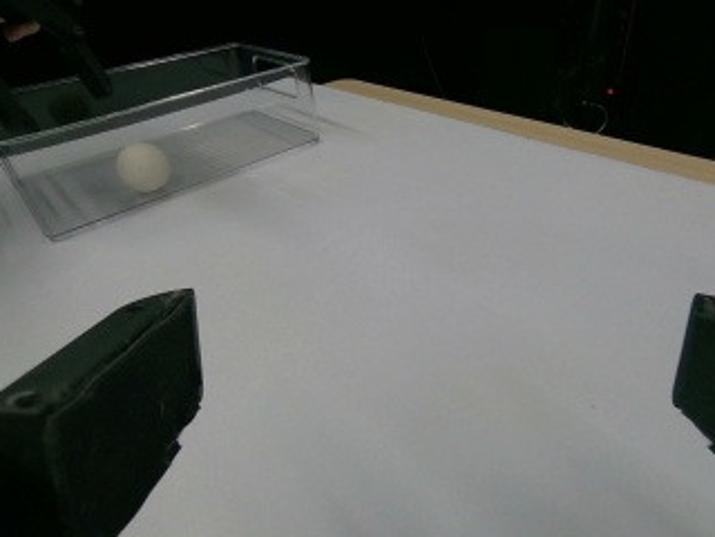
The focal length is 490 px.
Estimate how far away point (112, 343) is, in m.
0.066
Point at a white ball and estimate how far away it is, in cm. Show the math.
Location: (144, 166)
Endpoints: (117, 168), (170, 168)
Span in pixels = 170 - 117 = 53 px
Actual span ≈ 4.2 cm
Distance = focal length × actual span / span in pixels = 490 × 4.2 / 53 = 38.8 cm
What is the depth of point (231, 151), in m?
0.461
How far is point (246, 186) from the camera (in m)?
0.420
